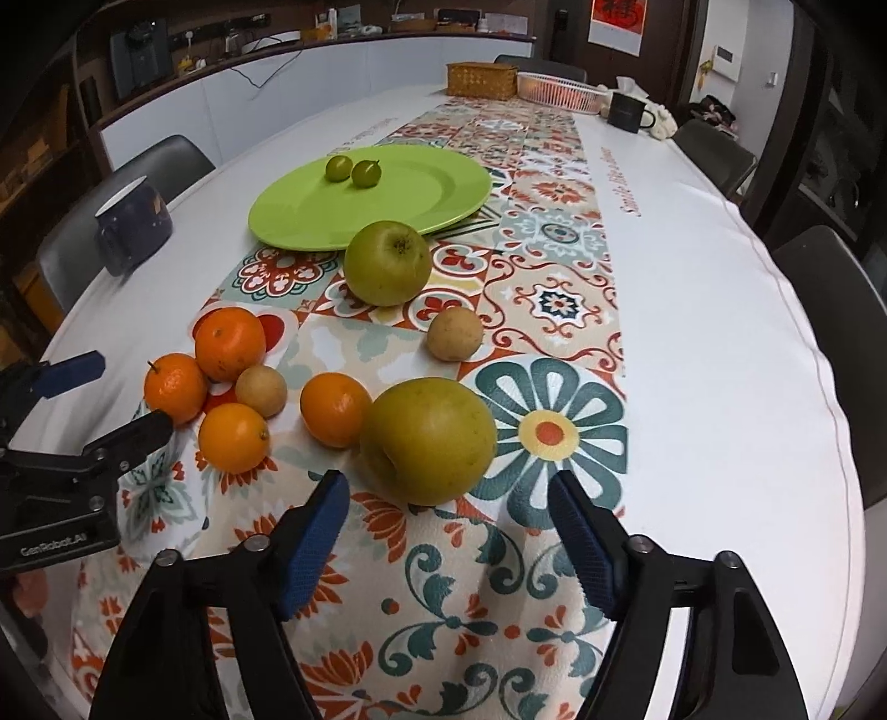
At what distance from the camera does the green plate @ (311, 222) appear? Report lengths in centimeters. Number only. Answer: 24.8
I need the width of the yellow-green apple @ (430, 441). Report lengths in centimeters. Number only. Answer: 4.7
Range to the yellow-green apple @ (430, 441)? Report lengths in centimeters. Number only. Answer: 10.6
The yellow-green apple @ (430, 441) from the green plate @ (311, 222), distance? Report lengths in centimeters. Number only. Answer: 23.4
